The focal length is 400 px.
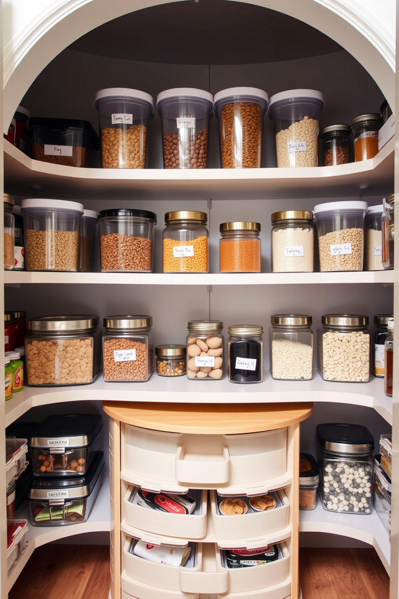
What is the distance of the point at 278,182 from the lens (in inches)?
57.2

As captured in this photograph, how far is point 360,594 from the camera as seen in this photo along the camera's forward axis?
1.54 m

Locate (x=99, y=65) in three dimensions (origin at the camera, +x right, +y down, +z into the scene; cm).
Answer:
(-44, -103, 178)

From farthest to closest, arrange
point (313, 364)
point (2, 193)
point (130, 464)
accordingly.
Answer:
point (313, 364), point (130, 464), point (2, 193)

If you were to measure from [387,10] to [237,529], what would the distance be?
1539 mm

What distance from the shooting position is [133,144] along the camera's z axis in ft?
4.73

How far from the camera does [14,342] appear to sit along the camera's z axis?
153cm

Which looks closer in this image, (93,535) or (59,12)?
(59,12)

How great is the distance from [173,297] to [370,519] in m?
1.16

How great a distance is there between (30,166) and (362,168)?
1.10m

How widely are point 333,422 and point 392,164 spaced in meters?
1.11

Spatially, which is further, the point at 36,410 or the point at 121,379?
the point at 36,410

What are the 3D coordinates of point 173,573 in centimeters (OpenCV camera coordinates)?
(-8, 87, 129)

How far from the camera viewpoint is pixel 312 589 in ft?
5.12

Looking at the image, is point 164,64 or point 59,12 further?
point 164,64

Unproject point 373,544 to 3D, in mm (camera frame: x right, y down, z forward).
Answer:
(610, 858, 1414)

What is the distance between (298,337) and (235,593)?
868 mm

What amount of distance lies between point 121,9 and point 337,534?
208cm

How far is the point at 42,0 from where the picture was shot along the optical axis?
1.06 m

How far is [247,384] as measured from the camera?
148 cm

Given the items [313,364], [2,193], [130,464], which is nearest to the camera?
[2,193]

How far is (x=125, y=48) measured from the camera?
5.59 ft

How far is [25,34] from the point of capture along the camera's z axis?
105cm
